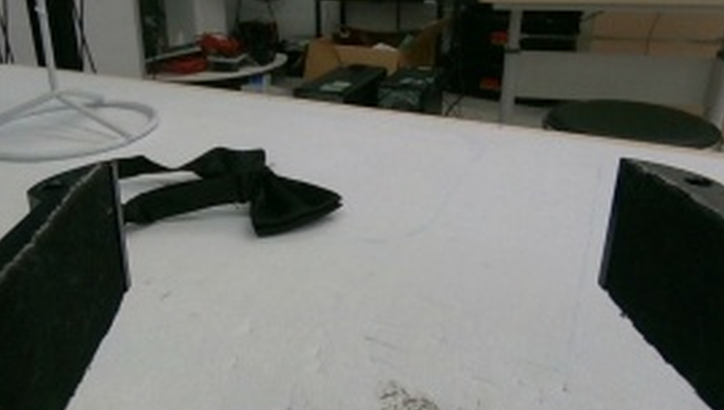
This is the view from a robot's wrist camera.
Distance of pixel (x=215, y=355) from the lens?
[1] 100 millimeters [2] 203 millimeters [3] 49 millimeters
2
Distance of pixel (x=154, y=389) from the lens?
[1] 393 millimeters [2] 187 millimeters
2
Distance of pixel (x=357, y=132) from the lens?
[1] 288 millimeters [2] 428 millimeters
2
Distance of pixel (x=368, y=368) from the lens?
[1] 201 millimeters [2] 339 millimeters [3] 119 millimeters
1
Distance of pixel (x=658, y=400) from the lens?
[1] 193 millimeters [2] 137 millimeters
1
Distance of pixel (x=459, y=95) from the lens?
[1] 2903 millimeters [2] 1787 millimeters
1
